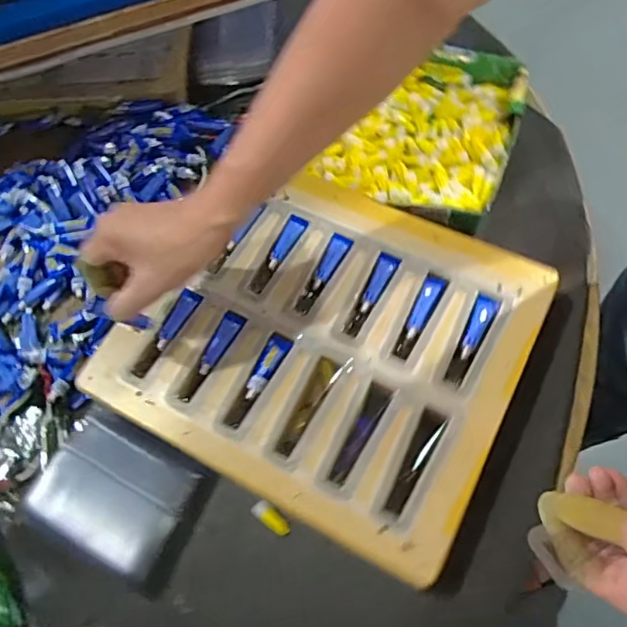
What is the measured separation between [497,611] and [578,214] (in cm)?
37.8

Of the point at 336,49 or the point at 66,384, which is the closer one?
the point at 336,49

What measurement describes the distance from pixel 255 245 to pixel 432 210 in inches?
7.10

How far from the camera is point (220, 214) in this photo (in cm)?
40.8

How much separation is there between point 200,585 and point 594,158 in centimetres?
59.2

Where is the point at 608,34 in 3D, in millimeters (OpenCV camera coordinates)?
(303, -287, 572)

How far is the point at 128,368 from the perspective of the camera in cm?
49.2

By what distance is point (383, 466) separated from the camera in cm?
44.2

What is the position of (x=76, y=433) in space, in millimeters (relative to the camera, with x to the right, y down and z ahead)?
(-211, 106, 496)

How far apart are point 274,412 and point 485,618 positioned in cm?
22.2

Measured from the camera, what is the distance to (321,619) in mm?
435

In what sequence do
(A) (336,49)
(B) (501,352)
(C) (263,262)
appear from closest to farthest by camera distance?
(A) (336,49) → (B) (501,352) → (C) (263,262)

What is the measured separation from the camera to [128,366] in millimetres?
492

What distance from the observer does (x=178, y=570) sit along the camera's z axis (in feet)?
1.473

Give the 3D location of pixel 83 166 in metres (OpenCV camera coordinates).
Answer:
(-0.250, -0.159, 0.604)

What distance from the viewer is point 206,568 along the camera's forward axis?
45.0 centimetres

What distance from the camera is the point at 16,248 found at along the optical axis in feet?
1.908

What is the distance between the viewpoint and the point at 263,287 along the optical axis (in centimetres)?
52.2

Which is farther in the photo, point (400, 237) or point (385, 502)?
point (400, 237)

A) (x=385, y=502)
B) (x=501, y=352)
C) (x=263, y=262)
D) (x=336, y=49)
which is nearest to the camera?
(x=336, y=49)

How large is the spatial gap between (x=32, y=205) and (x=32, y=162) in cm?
7.0

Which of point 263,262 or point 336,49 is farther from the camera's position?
point 263,262

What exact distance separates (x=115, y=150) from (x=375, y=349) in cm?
36.8
